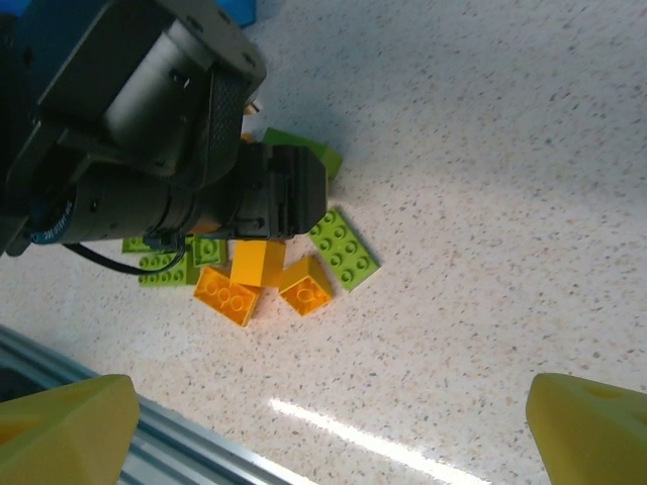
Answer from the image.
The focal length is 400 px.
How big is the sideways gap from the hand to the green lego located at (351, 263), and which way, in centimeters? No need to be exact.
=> right by 2 cm
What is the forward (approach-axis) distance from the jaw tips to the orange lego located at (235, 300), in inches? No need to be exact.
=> 9 in
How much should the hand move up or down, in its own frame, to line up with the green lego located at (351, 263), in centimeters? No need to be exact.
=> down by 8 cm
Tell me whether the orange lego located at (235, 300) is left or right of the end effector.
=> left
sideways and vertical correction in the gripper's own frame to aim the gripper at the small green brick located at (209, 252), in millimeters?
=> left by 113 mm; down by 100 mm
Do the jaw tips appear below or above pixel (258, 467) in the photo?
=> above
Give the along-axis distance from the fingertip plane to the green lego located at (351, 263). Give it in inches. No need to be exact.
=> 8 in
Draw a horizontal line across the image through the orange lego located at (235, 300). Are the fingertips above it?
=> no
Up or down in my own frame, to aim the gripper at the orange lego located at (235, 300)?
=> down
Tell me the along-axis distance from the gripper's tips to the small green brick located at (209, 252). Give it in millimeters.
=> 269 mm
